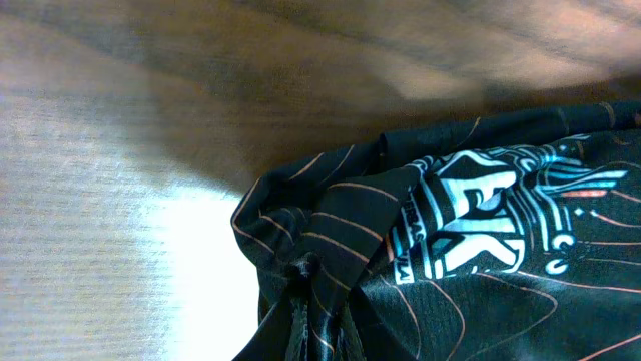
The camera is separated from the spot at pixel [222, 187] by 3.8 inches.
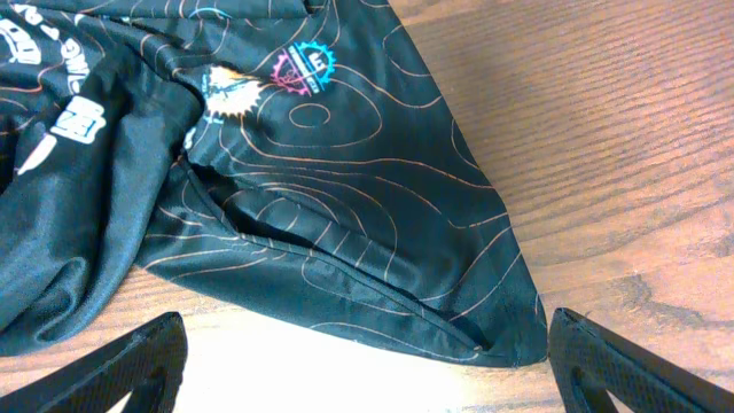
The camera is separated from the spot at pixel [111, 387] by 2.7 inches.
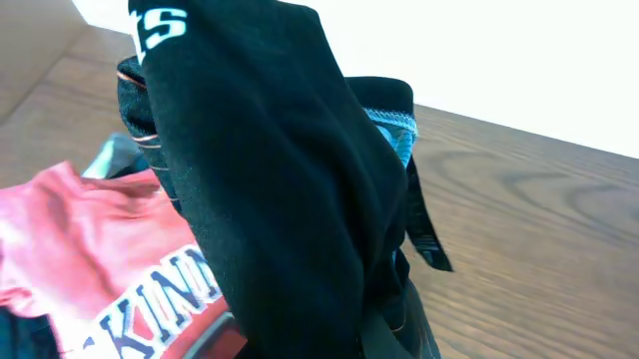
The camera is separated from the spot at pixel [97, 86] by 19.8 inches.
